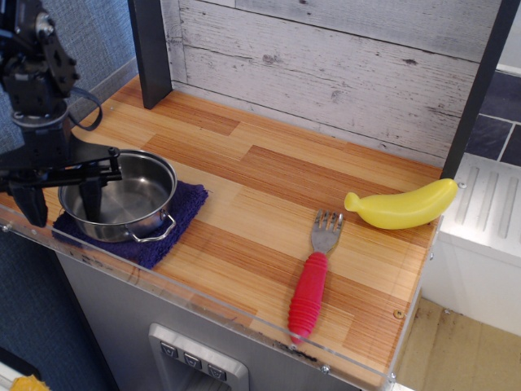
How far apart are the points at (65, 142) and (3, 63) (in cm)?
6.8
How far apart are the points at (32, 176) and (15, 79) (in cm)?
9.5
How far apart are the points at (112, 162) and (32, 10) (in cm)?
13.8
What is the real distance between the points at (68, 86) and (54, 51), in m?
0.034
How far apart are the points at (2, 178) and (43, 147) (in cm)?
5.3
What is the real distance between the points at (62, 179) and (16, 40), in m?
0.142
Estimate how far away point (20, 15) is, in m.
0.288
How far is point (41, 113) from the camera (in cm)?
35.2
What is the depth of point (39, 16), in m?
0.311
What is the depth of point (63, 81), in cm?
35.1
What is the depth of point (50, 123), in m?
0.353
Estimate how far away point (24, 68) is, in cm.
33.7
